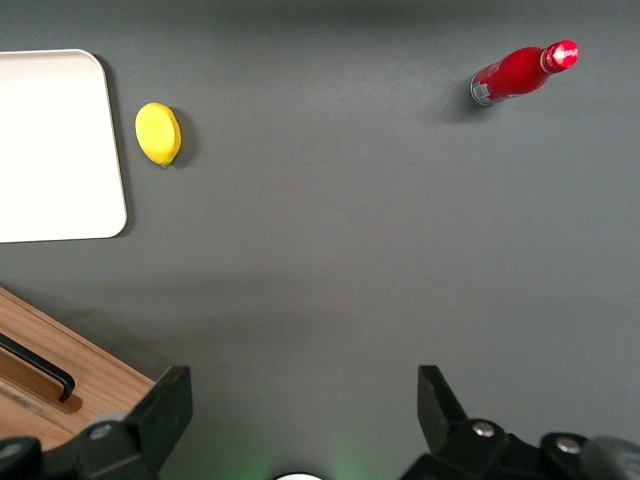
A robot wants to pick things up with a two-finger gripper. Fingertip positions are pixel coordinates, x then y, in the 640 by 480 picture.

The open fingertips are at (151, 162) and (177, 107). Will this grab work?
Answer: Yes

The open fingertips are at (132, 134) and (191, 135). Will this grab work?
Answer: Yes

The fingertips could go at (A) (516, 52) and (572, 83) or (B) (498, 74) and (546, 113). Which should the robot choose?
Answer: A

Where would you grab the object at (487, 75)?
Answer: [[536, 96], [562, 28]]

